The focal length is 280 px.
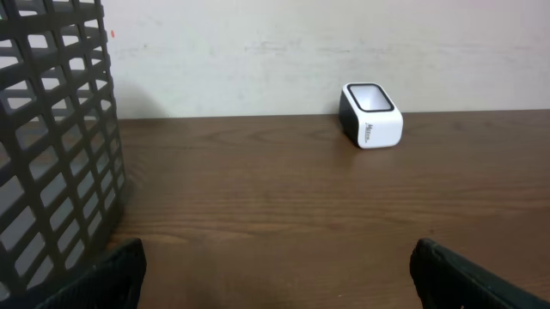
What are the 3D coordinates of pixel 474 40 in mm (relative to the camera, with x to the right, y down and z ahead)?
(435, -254, 611)

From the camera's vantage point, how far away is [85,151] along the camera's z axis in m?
0.241

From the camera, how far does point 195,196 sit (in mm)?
386

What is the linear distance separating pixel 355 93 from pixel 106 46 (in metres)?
0.408

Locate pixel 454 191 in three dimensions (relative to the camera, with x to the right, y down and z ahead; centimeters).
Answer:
(26.0, 5.4, 40.9)

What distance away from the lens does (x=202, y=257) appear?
0.299 m

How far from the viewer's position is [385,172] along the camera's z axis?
44.9 centimetres

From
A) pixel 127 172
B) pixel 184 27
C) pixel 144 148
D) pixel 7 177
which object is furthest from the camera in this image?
pixel 184 27

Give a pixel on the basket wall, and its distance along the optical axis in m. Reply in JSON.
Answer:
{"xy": [51, 138], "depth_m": 0.190}

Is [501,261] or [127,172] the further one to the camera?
[127,172]

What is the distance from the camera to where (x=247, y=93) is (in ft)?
1.990

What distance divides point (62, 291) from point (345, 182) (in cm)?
39.1

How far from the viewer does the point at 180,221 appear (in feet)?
1.133

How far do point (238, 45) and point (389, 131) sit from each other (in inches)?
13.23

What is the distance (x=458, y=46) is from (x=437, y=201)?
417 mm

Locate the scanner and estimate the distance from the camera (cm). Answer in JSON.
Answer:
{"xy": [371, 113], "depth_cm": 49.3}

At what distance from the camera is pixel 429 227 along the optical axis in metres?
0.347

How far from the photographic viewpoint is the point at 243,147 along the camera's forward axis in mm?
508

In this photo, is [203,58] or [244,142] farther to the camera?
[203,58]
